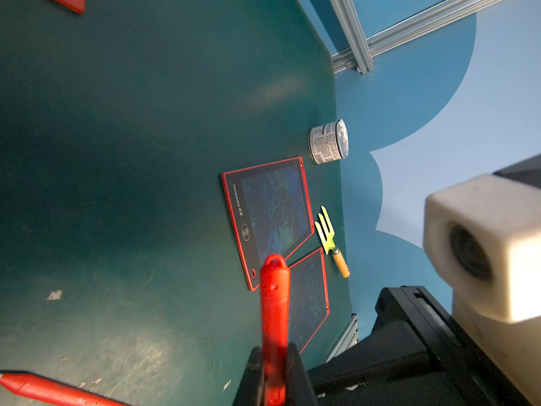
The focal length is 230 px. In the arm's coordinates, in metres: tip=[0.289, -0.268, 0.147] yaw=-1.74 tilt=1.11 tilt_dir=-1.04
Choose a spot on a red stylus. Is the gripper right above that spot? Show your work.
Red stylus: pixel (274, 298)
Where the gripper would land: (122, 310)
Error right in the picture ≈ -0.018 m (measured parallel to the ground, though from here the point appears right of the landing spot)
Error up in the picture ≈ 0.023 m
Picture right, in the arm's axes = (cos(yaw), sin(yaw)) = (cos(-1.74), sin(-1.74)) = (-0.168, -0.986)
Picture up, in the arm's axes = (-sin(yaw), cos(yaw)) = (0.986, -0.168)
Move = error right · picture right + error up · picture up = -0.018 · (-0.168, -0.986) + 0.023 · (0.986, -0.168) = (0.026, 0.014) m
New position = tip + move = (0.289, -0.268) + (0.026, 0.014) = (0.315, -0.254) m
Distance to move = √(0.026² + 0.014²) = 0.030 m
Lined up (within 0.02 m)? 0.030 ≥ 0.02, so no
